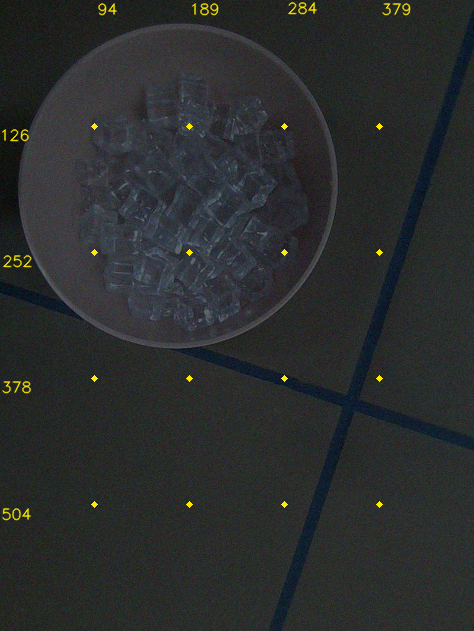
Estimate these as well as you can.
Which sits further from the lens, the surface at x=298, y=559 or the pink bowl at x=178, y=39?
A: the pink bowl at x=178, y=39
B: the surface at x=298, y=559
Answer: B
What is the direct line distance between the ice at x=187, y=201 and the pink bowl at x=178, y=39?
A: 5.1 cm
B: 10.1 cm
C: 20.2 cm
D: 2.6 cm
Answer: B
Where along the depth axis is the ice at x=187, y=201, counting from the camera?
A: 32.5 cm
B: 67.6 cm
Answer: A
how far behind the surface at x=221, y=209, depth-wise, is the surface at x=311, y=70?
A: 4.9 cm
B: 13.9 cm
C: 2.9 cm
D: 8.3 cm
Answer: A
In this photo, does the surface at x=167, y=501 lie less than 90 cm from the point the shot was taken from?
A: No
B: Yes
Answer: B
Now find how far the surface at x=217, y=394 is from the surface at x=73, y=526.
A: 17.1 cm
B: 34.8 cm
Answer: A
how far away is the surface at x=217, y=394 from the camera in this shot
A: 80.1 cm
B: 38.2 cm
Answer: B
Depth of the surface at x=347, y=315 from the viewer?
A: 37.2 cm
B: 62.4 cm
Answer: A
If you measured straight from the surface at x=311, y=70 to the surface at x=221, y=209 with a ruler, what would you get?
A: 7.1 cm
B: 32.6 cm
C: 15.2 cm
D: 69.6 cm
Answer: C
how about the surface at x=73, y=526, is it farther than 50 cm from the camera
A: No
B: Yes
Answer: A
